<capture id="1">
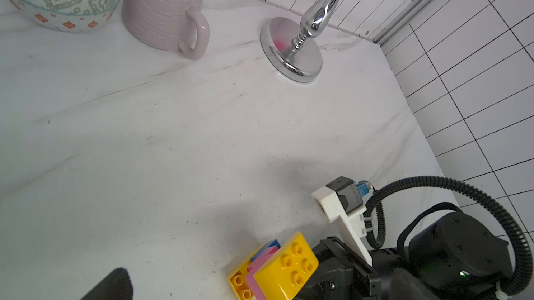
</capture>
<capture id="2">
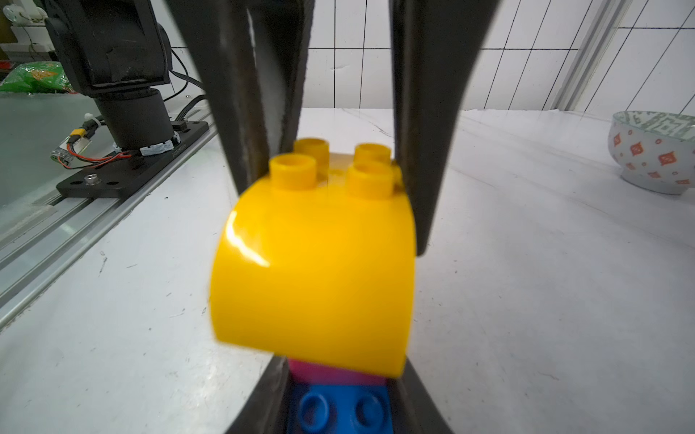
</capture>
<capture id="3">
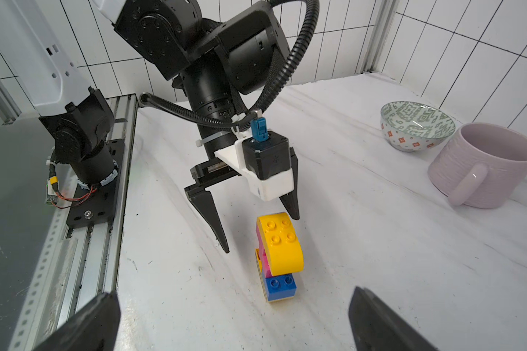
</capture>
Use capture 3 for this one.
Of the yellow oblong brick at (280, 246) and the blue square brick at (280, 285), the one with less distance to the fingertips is the yellow oblong brick.
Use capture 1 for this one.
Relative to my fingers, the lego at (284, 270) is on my right.
